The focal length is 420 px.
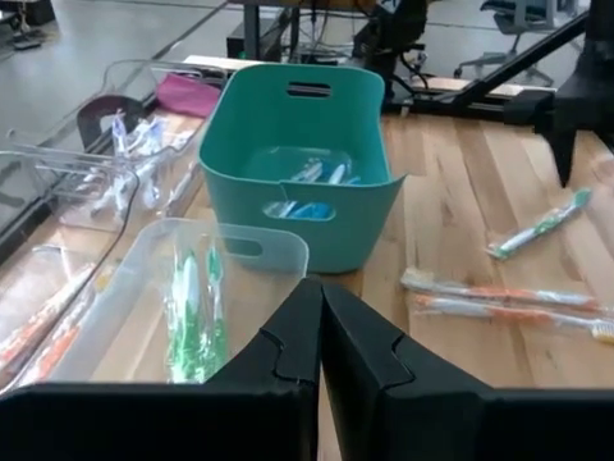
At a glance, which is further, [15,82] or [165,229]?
[15,82]

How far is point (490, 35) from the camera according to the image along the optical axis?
12.708ft

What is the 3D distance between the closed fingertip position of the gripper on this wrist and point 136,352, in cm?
28.7

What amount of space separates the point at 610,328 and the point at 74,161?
525 millimetres

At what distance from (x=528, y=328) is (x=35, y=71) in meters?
3.715

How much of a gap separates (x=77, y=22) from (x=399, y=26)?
443.4 centimetres

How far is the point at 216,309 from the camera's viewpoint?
1.098 ft

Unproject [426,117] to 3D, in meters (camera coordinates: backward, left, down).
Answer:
(-0.737, -0.207, -0.198)

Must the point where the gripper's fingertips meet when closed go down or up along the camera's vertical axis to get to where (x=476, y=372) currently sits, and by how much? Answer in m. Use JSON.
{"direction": "down", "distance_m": 0.099}

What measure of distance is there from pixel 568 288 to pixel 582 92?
19.3 cm

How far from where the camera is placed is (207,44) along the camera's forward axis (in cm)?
350.4

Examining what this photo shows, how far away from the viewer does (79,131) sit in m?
0.603

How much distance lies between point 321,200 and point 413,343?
11.12 inches

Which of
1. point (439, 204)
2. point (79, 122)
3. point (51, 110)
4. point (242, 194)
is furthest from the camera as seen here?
point (51, 110)

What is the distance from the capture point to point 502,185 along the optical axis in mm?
581

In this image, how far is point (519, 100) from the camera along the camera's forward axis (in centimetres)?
50.0

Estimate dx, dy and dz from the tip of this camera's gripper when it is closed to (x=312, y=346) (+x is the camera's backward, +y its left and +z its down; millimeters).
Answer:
(40, 2, -1)

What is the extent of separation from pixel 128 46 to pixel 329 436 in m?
3.946

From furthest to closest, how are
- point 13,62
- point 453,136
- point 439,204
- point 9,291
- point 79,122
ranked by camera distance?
point 13,62 → point 453,136 → point 79,122 → point 439,204 → point 9,291

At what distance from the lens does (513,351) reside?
1.226 feet

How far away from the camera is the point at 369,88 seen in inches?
21.06

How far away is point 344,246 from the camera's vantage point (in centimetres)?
40.0

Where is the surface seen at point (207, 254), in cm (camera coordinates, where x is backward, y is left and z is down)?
(-35.3, 8.6, 2.0)

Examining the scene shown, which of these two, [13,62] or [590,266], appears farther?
[13,62]

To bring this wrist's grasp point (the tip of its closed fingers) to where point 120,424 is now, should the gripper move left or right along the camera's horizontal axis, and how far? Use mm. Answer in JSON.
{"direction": "left", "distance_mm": 19}

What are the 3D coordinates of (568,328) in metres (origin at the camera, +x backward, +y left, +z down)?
(-0.399, -0.244, 0.092)

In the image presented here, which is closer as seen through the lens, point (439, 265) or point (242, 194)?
point (242, 194)
